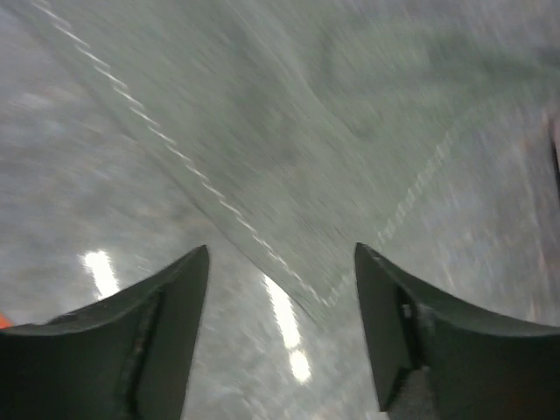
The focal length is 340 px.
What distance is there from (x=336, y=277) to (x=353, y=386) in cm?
12.3

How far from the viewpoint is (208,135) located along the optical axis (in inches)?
12.73

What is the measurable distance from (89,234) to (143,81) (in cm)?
14.2

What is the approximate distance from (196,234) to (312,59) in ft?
0.716

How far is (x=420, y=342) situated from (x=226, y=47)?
1.070 feet

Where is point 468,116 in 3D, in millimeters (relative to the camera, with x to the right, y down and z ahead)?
(234, -120, 433)

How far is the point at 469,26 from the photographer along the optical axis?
0.436 m

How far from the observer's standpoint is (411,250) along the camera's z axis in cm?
40.1

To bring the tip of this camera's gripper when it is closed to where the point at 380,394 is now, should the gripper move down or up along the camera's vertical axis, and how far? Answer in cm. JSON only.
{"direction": "down", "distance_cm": 4.2}

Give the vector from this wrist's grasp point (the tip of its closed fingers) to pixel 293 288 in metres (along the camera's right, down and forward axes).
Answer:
(0.010, 0.060, 0.202)

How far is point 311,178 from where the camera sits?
359mm

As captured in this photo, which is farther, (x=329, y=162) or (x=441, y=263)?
(x=441, y=263)

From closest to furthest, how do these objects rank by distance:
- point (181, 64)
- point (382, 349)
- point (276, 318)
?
point (382, 349) < point (181, 64) < point (276, 318)

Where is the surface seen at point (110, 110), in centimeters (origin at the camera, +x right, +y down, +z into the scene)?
(-15.1, -8.7, 29.5)

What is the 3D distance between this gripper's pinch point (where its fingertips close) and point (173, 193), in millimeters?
194

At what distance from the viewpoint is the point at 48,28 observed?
0.280m

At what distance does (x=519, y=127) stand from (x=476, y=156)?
92 millimetres

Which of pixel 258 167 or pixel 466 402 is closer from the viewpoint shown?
pixel 466 402

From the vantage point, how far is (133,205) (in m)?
0.301

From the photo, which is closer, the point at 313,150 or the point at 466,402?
the point at 466,402

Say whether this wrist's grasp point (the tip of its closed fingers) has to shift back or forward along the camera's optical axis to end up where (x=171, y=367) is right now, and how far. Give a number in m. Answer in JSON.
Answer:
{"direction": "back", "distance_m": 0.047}

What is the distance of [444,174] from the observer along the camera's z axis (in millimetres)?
419

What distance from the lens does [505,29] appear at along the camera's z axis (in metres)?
0.458

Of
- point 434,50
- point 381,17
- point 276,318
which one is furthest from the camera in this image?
point 434,50

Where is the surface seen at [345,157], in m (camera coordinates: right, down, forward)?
(0.065, -0.059, 0.372)

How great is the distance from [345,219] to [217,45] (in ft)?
0.712

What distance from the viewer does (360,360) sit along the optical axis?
1.237ft
